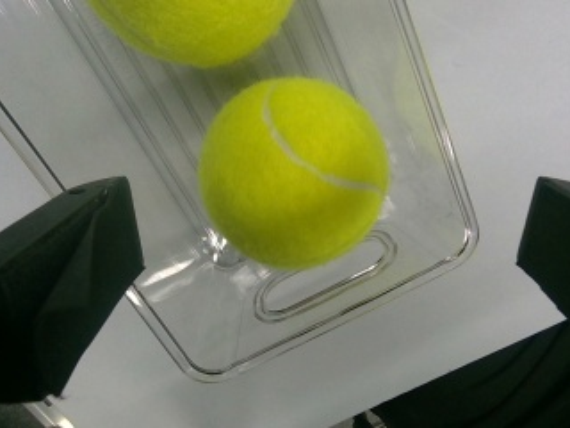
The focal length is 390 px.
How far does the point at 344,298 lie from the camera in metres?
0.202

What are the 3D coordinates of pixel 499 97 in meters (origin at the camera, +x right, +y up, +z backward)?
(0.101, 0.055, -0.175)

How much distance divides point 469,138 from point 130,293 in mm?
179

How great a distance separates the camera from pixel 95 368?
202 millimetres

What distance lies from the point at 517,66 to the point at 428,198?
0.073m

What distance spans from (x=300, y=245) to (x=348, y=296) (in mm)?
91

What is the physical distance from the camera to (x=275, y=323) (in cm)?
20.3

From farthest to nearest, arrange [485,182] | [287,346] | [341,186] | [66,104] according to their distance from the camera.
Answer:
1. [287,346]
2. [485,182]
3. [66,104]
4. [341,186]

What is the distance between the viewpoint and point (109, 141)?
0.168m

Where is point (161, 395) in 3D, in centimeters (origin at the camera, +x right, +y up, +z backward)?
(-6.6, -9.7, -21.1)

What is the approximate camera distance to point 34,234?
0.209 feet

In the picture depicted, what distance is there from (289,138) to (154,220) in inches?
3.65

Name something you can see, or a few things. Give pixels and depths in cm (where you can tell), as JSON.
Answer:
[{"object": "clear plastic tray", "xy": [435, 179]}, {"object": "fuzzy yellow tennis ball", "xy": [293, 173], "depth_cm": 11.4}]

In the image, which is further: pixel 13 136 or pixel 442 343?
pixel 442 343

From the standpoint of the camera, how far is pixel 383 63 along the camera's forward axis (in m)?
0.166

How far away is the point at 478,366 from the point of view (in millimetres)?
281

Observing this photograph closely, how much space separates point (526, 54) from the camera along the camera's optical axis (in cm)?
16.9

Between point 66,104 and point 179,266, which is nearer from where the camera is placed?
point 66,104
